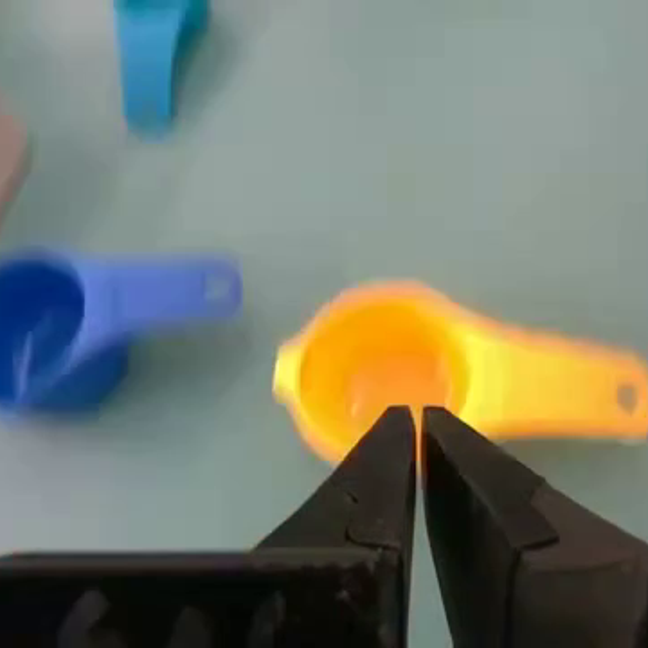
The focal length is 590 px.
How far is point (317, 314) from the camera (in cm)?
28.1
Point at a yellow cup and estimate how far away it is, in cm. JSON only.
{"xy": [391, 348], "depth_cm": 25.6}
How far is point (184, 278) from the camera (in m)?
0.259
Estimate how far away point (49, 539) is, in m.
0.258
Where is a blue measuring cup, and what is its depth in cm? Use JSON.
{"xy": [47, 315], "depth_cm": 29.6}
